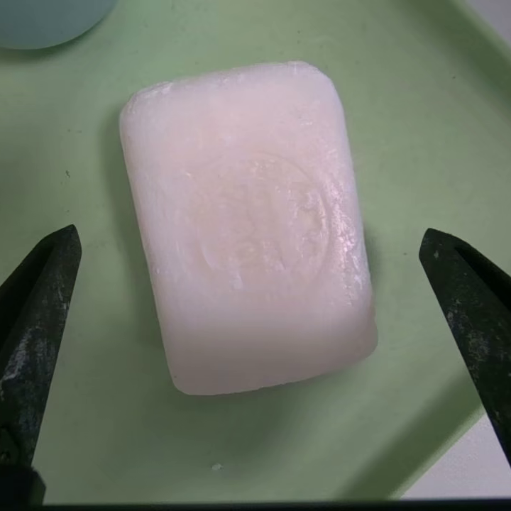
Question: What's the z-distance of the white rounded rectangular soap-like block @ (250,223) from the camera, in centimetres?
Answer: around 12.0 centimetres

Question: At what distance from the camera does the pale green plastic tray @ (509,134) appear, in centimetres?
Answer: around 14.5 centimetres

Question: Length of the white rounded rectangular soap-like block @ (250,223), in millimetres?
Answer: around 83 millimetres

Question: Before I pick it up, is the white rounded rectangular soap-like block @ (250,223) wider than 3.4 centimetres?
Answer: yes

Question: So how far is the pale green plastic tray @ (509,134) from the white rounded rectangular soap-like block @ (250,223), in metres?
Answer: around 0.093 metres

